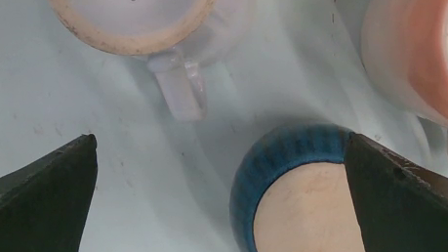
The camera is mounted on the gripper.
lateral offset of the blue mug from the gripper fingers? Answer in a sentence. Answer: The off-center distance of the blue mug from the gripper centerline is 3.3 centimeters to the right.
